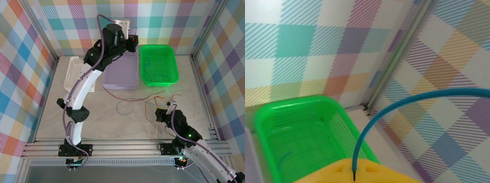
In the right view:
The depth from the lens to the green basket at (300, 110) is 628 millimetres.
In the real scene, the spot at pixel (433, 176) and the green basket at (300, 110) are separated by 509 millimetres, point to point.
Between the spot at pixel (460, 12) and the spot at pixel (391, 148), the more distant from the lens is the spot at pixel (391, 148).
